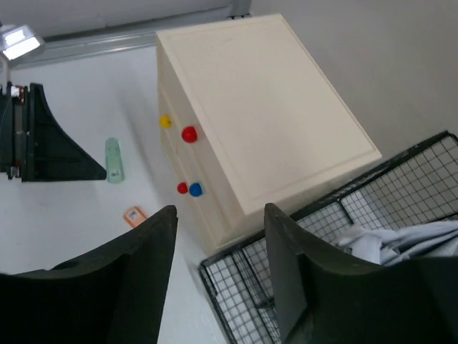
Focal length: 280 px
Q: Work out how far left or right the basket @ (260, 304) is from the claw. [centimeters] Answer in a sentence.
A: My estimate is 5.3 centimeters to the right.
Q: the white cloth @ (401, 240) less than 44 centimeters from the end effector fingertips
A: Yep
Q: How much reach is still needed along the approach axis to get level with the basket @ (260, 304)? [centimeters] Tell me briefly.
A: Around 4.5 centimeters forward.
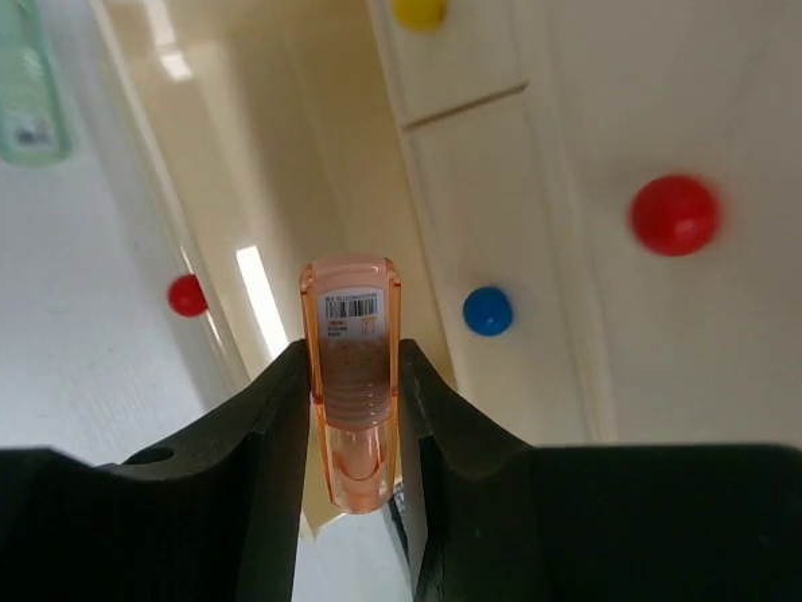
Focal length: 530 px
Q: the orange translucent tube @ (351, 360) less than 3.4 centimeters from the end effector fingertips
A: Yep
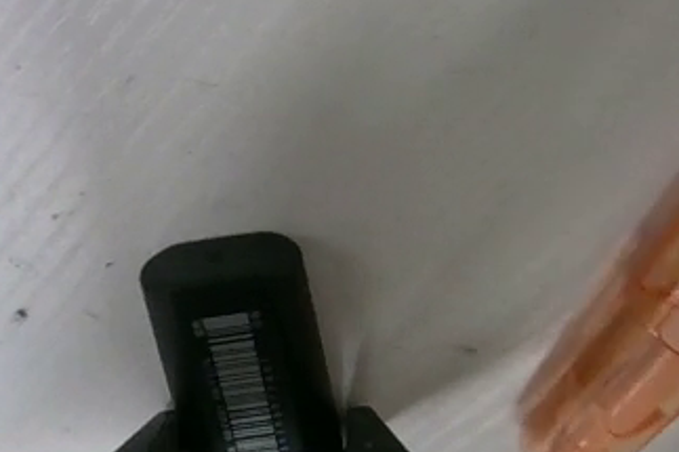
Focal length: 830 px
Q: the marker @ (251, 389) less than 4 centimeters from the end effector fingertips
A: Yep
